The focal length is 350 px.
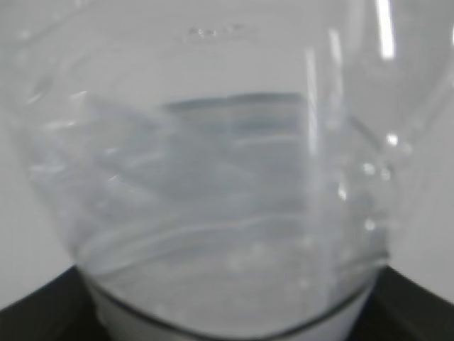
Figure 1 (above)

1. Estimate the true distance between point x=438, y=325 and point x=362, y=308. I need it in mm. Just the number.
16
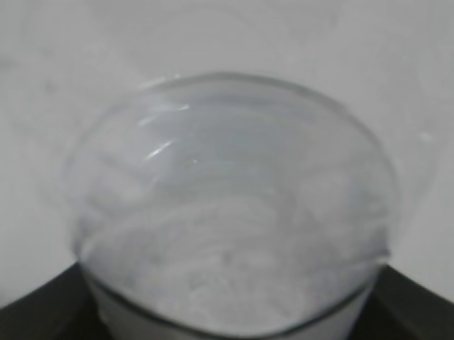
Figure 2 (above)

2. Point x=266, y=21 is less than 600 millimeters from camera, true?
Yes
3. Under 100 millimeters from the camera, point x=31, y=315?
Yes
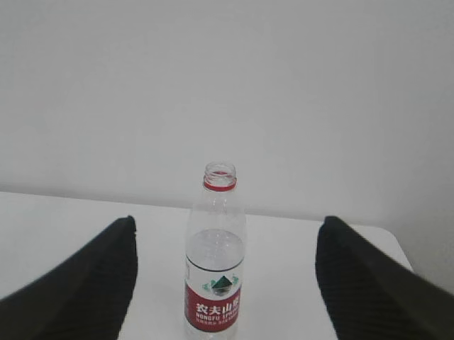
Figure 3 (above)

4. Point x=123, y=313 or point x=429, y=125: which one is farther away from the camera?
point x=429, y=125
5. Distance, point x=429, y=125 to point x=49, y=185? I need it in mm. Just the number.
659
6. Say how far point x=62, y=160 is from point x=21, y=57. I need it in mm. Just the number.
183
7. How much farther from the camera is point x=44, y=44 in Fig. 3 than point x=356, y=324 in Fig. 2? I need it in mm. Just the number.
450
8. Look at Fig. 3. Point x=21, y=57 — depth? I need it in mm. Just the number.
540
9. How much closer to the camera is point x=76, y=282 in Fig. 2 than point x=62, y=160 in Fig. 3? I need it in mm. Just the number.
548
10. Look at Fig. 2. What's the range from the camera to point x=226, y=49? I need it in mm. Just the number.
295
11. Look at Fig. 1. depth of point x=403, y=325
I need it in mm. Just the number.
62
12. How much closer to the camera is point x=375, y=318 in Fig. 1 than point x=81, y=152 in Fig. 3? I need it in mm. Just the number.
547
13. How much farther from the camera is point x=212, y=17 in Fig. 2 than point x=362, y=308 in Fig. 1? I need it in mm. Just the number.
219
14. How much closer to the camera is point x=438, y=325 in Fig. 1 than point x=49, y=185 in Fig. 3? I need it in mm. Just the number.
594
